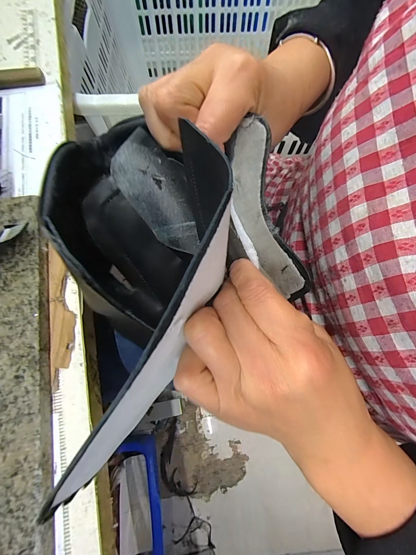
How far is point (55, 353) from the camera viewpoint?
29.4cm

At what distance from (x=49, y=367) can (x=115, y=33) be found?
3.058 ft

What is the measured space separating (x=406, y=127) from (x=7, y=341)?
0.364 metres

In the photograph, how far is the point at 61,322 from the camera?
0.996 ft

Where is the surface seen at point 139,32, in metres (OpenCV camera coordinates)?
(-0.207, -0.737, 0.830)

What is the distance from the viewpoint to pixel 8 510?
23.9cm

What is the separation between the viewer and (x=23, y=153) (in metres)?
0.371

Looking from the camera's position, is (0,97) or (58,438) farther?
(0,97)

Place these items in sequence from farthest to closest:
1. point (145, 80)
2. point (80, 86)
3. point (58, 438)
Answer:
point (145, 80) > point (80, 86) > point (58, 438)

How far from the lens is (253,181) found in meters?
0.181

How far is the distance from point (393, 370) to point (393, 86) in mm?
155

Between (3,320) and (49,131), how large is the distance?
264mm

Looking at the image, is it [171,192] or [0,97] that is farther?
[0,97]

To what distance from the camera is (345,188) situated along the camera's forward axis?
16.8cm

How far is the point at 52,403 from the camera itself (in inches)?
11.24

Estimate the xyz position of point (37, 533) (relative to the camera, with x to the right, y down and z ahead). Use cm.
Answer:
(-14.7, 22.0, 23.7)

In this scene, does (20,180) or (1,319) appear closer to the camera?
(1,319)

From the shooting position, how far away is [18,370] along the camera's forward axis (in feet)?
0.887

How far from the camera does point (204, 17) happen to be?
830 mm

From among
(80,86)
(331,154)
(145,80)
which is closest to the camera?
(331,154)

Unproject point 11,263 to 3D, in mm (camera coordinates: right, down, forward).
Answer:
(-214, -15, 300)

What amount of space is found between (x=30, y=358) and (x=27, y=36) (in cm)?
49.2

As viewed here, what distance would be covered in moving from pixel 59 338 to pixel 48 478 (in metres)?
0.130
